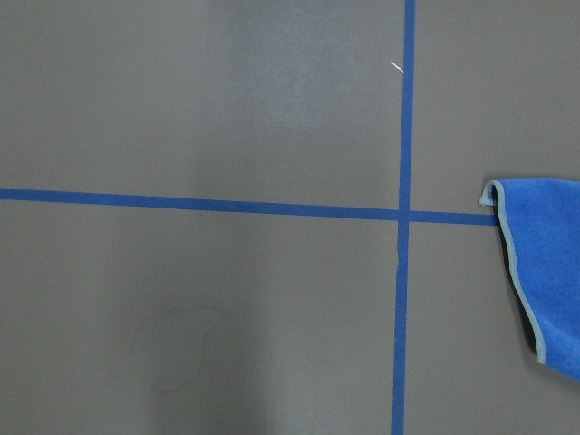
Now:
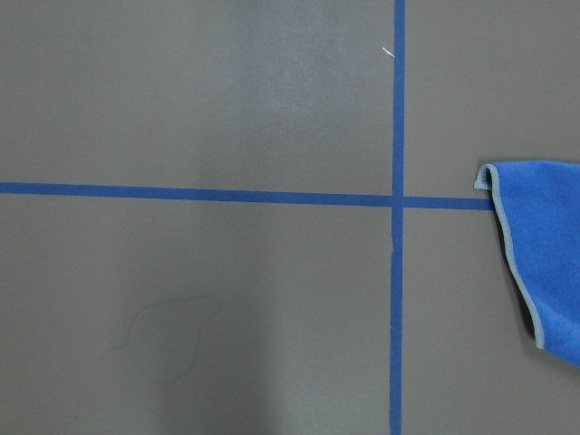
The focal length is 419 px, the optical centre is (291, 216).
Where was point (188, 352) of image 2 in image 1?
[193, 361]
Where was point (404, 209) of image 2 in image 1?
[410, 223]
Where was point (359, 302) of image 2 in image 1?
[364, 314]
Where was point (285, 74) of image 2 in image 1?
[294, 86]
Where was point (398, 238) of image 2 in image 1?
[403, 252]
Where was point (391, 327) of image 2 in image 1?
[396, 340]
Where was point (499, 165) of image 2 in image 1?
[505, 182]
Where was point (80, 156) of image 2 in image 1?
[88, 164]
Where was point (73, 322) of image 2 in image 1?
[79, 330]
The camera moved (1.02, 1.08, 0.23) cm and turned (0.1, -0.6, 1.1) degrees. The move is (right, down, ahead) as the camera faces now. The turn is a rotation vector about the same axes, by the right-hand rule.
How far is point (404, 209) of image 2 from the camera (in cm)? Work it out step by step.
In image 1: (410, 223)
Lens distortion: small
With the camera's turn undone = (410, 223) rotated by (-0.1, 0.6, -1.1) degrees = (415, 221)
Shift in y = 221 - 209 = 12 px
Pixels from centre = 221 - 216 = 5 px
Depth = (focal length * move down - pixels from centre * move ahead) / shift = (419 * 1.08 - 5 * 0.23) / 12 = (452.52 - 1.15) / 12 = 451.37 / 12 = 37.6 cm
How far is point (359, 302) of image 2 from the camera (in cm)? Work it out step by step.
In image 1: (364, 314)
Lens distortion: small
With the camera's turn undone = (364, 314) rotated by (-0.1, 0.6, -1.1) degrees = (370, 313)
Shift in x = 370 - 359 = 11 px
Pixels from centre = 370 - 291 = 79 px
Depth = (focal length * move right - pixels from centre * move ahead) / shift = (419 * 1.02 - 79 * 0.23) / 11 = (427.38 - 18.17) / 11 = 409.21 / 11 = 37.2 cm
